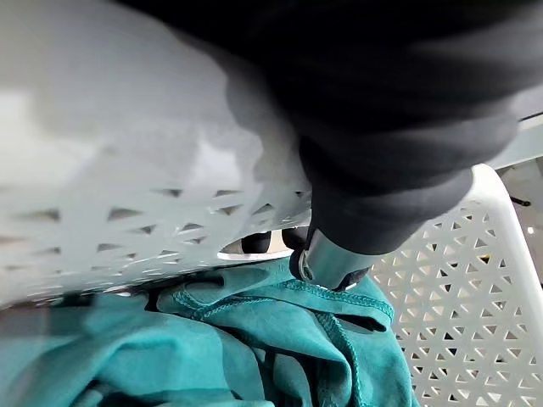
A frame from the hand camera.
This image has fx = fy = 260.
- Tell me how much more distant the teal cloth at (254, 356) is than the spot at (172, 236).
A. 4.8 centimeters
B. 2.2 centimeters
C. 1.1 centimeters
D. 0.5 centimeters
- A.
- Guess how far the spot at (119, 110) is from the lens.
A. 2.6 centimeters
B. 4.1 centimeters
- B.
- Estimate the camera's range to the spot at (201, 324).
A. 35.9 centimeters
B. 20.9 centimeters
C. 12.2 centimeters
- C.
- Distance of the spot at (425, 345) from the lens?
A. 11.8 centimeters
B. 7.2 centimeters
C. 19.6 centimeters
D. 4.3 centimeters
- C.
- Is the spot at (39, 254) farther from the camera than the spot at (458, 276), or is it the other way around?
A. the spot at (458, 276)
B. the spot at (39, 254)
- A.
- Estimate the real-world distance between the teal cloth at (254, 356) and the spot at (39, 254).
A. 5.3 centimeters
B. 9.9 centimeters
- B.
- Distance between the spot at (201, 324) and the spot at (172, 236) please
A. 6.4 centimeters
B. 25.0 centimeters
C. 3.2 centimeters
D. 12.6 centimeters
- A.
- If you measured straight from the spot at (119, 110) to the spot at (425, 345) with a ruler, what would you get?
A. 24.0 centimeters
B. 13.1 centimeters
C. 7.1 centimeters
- A.
